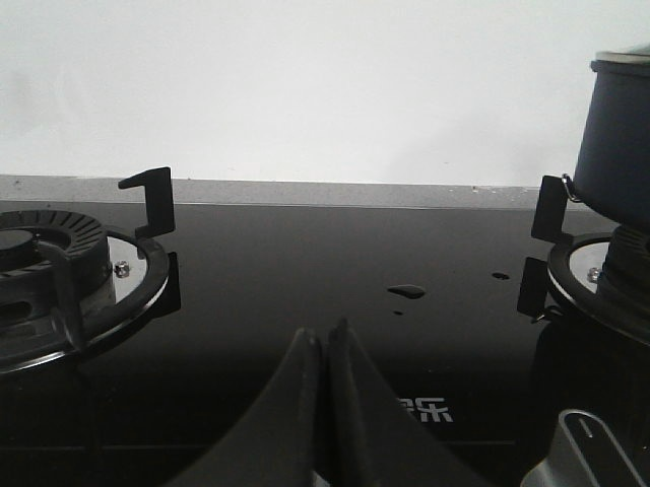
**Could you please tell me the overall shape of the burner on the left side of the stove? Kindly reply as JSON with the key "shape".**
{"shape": "round"}

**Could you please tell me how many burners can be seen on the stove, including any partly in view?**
Two burners

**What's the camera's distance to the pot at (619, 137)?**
0.278 m

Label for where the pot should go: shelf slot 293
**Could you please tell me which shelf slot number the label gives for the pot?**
Slot 293

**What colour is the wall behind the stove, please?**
White

